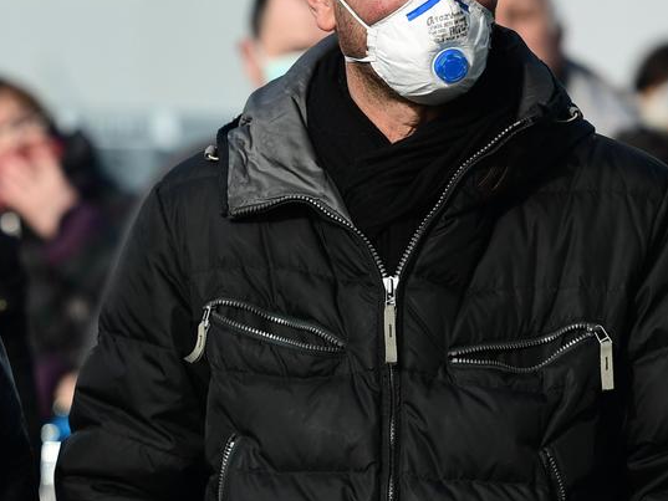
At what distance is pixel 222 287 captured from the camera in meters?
7.61

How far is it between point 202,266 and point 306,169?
0.24 metres

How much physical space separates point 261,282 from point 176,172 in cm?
51

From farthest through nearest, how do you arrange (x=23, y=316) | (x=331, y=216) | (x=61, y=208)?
1. (x=61, y=208)
2. (x=23, y=316)
3. (x=331, y=216)

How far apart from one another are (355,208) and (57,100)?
87.1 feet

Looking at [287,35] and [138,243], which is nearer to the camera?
[138,243]

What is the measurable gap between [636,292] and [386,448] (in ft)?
1.94

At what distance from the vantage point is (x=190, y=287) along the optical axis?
7723 millimetres

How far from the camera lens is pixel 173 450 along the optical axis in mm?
7658

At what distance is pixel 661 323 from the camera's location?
24.7ft

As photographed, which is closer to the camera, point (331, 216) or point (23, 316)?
point (331, 216)

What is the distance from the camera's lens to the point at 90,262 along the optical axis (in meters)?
14.7

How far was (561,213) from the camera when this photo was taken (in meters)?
7.63

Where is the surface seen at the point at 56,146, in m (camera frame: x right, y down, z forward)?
(-0.90, -0.34, 15.45)

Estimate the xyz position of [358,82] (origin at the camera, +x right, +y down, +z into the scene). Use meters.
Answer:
(0.04, -0.29, 8.11)

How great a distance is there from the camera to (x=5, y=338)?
11382mm

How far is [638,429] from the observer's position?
7511mm

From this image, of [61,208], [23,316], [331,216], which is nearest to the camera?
[331,216]

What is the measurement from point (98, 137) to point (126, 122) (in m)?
1.59

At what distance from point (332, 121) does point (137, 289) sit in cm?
44

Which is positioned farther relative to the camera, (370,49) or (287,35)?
(287,35)

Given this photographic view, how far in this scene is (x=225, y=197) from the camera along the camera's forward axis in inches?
305

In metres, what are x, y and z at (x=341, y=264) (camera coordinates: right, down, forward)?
(0.01, 0.02, 7.51)
